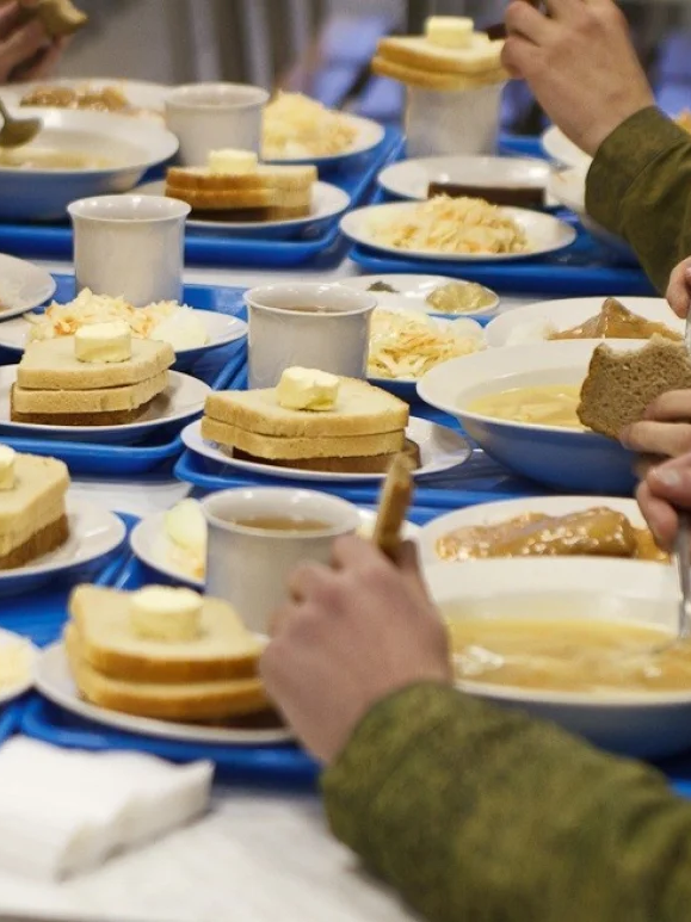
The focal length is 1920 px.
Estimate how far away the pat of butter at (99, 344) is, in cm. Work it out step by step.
Opposite edges: (73, 341), (131, 341)
True size ≈ 6.7 cm
Size in pixels = 131 − 73 = 58 px
Depth = focal length × true size ÷ size in pixels = 1920 × 6.7 ÷ 58 = 221.8 cm
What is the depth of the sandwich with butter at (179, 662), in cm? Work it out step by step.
Opposite edges: (64, 648), (262, 648)
True size ≈ 15.8 cm
Size in pixels = 262 − 64 = 198 px
Depth = focal length × true size ÷ size in pixels = 1920 × 15.8 ÷ 198 = 153.2 cm
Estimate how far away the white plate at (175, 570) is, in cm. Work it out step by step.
Opposite edges: (128, 544), (417, 539)
True size ≈ 27.8 cm
Size in pixels = √((417 − 128)² + (544 − 539)²) = 289 px
Depth = focal length × true size ÷ size in pixels = 1920 × 27.8 ÷ 289 = 184.7 cm
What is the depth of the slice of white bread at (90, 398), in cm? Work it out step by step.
Opposite edges: (11, 403), (164, 390)
True size ≈ 17.7 cm
Size in pixels = √((164 − 11)² + (403 − 390)²) = 154 px
Depth = focal length × true size ÷ size in pixels = 1920 × 17.7 ÷ 154 = 220.7 cm
